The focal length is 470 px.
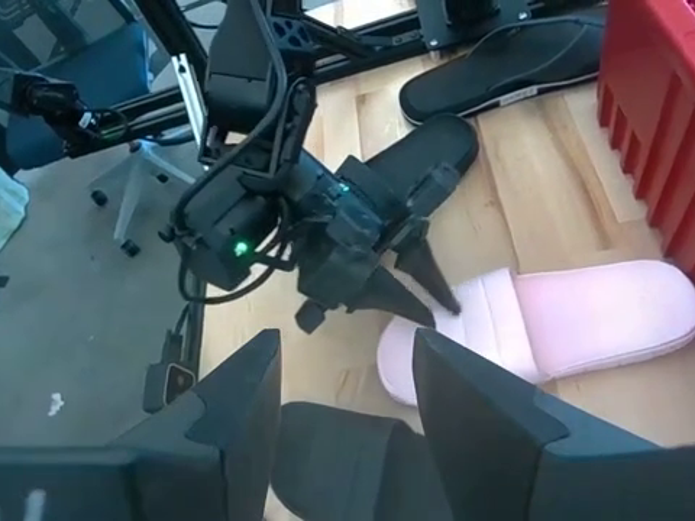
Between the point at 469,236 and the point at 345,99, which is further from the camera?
the point at 345,99

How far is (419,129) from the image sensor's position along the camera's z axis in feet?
1.788

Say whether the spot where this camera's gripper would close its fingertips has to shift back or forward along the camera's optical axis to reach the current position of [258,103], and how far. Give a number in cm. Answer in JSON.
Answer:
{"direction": "forward", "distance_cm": 20.3}

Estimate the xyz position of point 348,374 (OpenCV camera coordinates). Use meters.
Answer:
(0.000, 0.109, 0.450)

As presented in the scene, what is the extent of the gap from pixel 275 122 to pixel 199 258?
4.27 inches

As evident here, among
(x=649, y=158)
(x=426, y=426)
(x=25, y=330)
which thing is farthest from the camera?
(x=25, y=330)

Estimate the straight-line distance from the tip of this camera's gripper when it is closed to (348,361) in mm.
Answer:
356

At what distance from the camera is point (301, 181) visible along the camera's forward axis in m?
0.333

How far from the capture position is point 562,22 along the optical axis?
1.843 feet

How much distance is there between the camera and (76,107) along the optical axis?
70.1cm

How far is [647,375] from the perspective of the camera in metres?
0.386

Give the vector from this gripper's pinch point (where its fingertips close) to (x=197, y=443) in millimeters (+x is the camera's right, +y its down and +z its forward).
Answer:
(-20, 4, -53)

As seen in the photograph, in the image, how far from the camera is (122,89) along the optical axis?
1.445 meters

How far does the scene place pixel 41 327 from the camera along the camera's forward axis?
1.796 metres

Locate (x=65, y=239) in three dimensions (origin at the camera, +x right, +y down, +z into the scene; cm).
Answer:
(-128.1, -9.6, 202.8)

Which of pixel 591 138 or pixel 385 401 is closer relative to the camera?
pixel 385 401

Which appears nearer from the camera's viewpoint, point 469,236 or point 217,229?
point 217,229

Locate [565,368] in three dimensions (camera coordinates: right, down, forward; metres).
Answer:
(0.172, 0.086, 0.387)

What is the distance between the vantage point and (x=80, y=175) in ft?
7.369

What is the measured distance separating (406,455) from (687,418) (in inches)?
8.20

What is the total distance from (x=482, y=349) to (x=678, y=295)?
0.497 feet

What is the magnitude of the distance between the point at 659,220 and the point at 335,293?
29.9 centimetres

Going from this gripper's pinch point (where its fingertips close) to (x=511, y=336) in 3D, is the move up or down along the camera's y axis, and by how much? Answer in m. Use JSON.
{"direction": "down", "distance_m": 0.042}

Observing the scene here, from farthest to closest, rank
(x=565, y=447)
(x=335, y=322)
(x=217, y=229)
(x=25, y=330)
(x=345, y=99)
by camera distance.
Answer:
(x=25, y=330) > (x=345, y=99) > (x=335, y=322) > (x=217, y=229) > (x=565, y=447)

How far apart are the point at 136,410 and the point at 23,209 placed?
143.8 cm

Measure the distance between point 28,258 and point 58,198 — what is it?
338 mm

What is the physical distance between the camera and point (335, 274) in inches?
12.77
